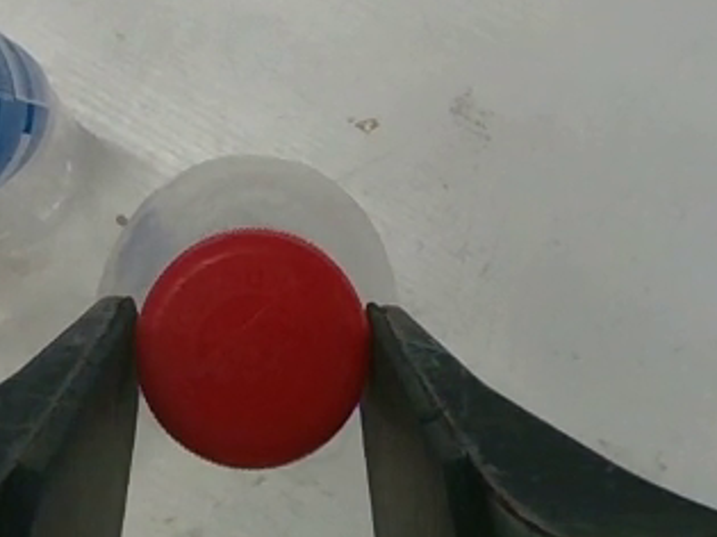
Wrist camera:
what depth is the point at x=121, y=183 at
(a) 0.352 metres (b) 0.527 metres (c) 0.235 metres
a
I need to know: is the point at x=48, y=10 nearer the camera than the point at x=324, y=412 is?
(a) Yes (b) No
b
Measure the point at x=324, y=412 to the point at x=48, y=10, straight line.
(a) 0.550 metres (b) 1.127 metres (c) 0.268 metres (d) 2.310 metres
c
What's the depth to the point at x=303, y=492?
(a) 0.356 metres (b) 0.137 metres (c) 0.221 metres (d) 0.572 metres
a
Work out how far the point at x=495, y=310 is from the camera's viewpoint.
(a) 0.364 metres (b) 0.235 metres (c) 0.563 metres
a
